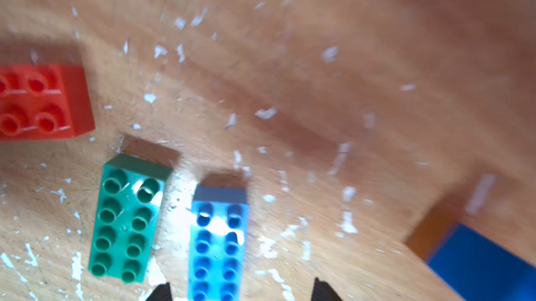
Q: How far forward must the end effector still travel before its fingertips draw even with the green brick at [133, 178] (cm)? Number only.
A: 4.1
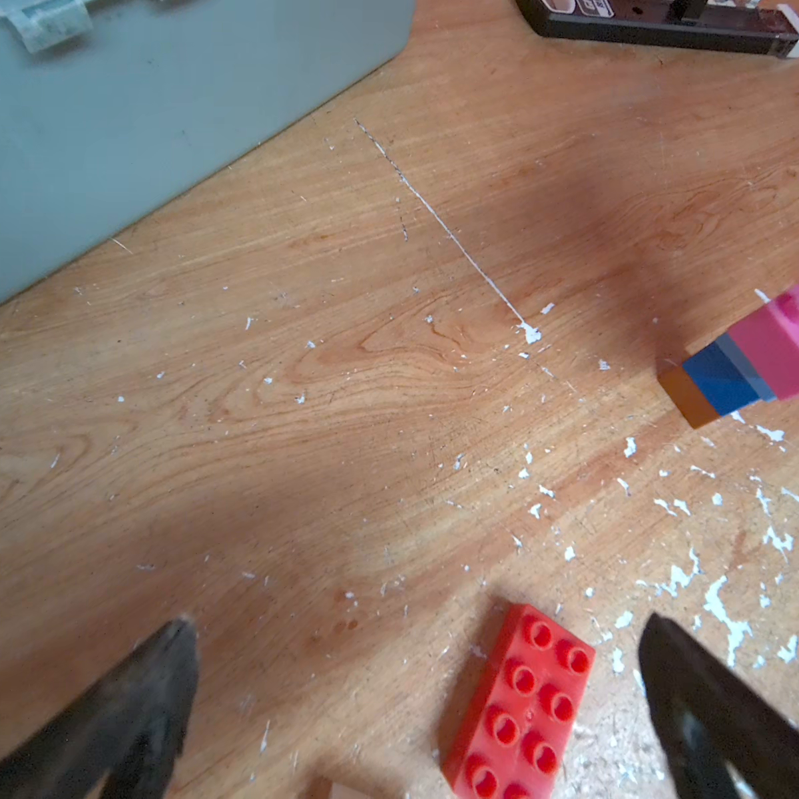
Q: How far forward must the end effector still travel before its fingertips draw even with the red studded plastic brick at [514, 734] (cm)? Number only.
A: 2.8
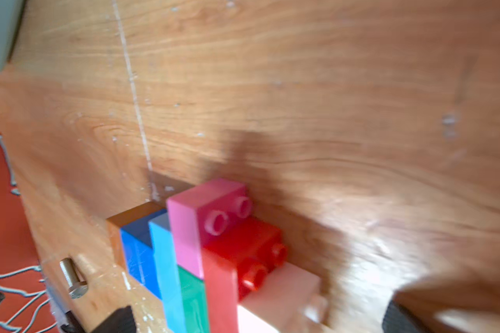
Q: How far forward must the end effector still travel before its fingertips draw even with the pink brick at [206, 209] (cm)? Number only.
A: 2.7
